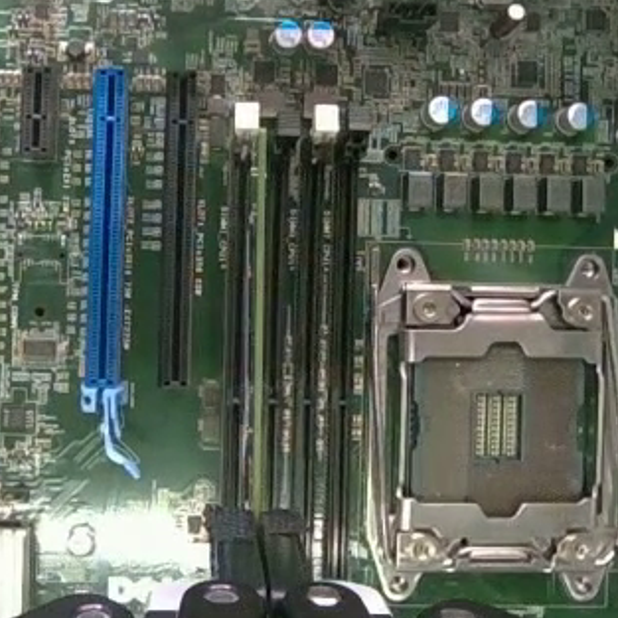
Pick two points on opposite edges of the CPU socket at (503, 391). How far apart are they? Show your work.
Real span ≈ 8.4 cm
Edges: (502, 570), (505, 284)
Apparent span = √((505 - 502)² + (570 - 284)²) = 286 px
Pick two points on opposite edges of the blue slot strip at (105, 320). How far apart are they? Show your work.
Real span ≈ 10.8 cm
Edges: (98, 70), (110, 457)
Apparent span = √((110 - 98)² + (457 - 70)²) = 387 px
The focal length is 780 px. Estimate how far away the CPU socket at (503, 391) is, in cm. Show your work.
Distance = focal length · real span / apparent span = 780 · 8.4 / 286 = 22.9 cm
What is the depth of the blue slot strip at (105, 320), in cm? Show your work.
Distance = focal length · real span / apparent span = 780 · 10.8 / 387 = 21.8 cm
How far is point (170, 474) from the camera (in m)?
0.229
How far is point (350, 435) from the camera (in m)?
0.230
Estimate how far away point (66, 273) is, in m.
0.229
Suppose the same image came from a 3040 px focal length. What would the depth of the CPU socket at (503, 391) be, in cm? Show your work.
Distance = focal length · real span / apparent span = 3040 · 8.4 / 286 = 89.3 cm
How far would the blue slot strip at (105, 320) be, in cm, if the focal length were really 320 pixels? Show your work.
Distance = focal length · real span / apparent span = 320 · 10.8 / 387 = 8.9 cm
